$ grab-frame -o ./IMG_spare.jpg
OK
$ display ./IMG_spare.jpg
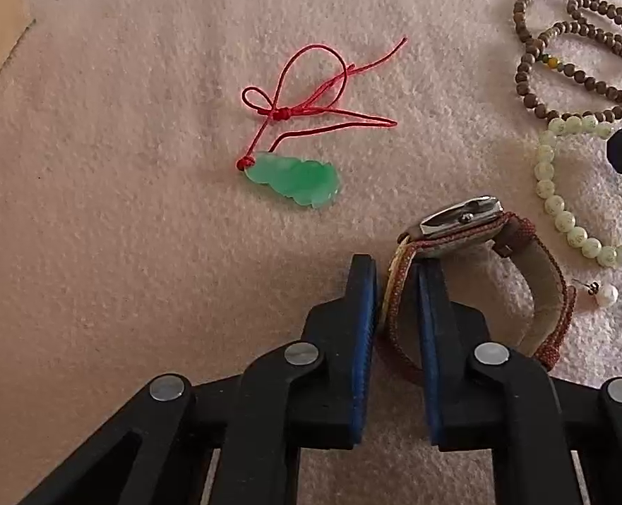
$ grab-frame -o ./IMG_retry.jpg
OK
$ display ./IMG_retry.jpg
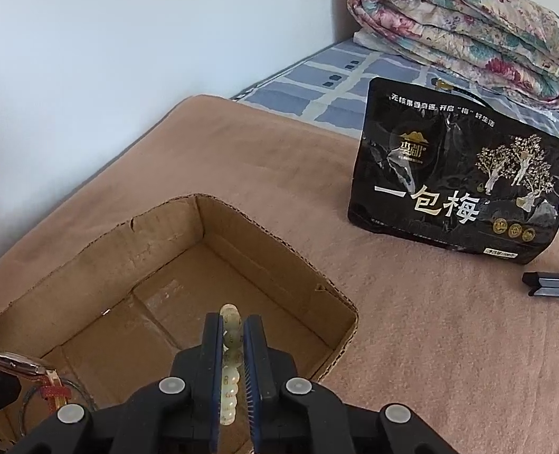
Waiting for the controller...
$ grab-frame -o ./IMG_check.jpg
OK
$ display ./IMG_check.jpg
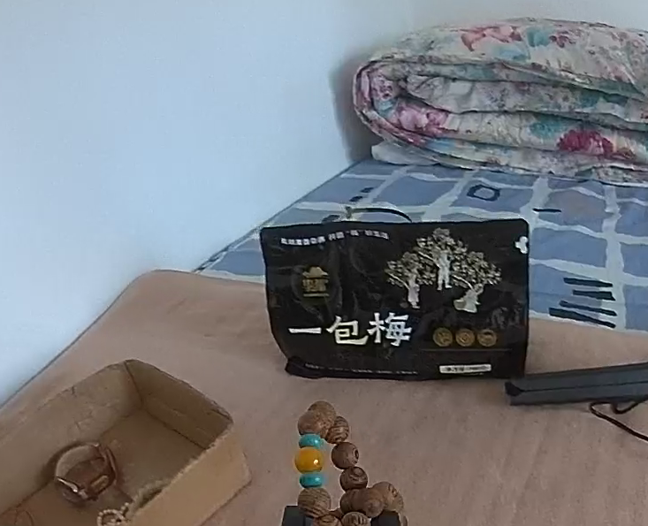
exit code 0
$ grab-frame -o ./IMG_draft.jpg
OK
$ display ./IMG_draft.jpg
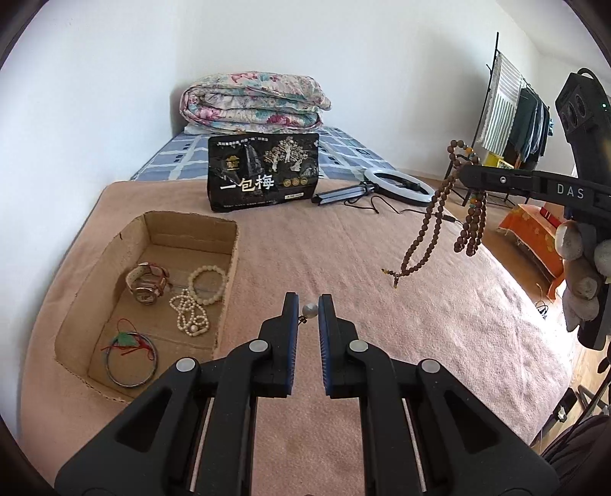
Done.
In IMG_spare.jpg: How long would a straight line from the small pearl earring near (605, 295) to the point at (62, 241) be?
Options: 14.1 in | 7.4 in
7.4 in

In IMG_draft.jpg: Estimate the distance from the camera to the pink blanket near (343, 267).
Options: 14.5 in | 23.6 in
14.5 in

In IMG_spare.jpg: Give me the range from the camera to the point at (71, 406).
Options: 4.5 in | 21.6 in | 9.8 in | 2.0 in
4.5 in

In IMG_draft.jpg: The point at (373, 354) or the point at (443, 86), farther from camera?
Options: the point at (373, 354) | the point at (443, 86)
the point at (443, 86)

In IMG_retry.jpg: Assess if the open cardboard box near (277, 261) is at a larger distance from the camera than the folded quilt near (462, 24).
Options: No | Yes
No

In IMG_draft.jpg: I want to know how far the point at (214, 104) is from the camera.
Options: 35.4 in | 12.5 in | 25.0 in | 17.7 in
35.4 in

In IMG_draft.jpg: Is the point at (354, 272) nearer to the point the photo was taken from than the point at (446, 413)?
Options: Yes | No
No

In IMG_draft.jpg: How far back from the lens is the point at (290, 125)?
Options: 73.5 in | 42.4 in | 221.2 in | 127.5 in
42.4 in

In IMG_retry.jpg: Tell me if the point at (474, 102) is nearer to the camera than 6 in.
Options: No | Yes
No

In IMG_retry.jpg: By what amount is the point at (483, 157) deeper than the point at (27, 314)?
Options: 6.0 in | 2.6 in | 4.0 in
2.6 in

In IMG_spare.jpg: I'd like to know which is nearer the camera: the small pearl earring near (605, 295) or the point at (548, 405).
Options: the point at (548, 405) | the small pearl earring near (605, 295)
the point at (548, 405)

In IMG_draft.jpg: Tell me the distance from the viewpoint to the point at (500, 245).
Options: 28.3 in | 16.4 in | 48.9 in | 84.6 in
48.9 in

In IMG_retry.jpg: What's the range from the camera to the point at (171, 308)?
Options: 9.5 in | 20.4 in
9.5 in

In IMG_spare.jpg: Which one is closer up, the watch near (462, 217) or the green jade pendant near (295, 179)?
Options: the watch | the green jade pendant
the watch

